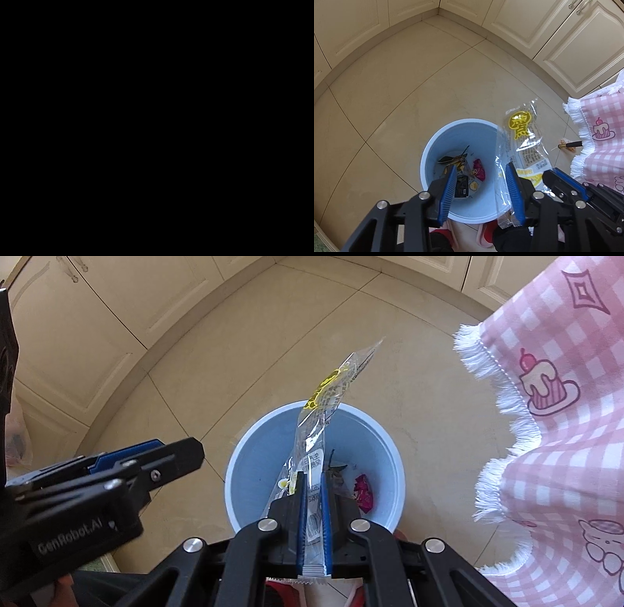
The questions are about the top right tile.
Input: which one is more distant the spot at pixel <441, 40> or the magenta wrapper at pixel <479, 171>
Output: Measured from the camera, the farther of the spot at pixel <441, 40> and the magenta wrapper at pixel <479, 171> is the spot at pixel <441, 40>.
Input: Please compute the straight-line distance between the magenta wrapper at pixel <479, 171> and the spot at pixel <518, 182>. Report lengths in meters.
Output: The estimated distance from the spot at pixel <518, 182> to the magenta wrapper at pixel <479, 171> is 0.46 meters.
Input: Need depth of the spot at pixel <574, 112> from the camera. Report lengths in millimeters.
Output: From the lens, the spot at pixel <574, 112> is about 220 millimeters away.
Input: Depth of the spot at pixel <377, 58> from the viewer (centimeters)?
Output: The distance between the lens and the spot at pixel <377, 58> is 64 centimeters.
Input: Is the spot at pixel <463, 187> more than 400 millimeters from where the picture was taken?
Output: Yes
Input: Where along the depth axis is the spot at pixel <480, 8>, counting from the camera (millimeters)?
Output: The spot at pixel <480, 8> is at a depth of 689 millimeters.
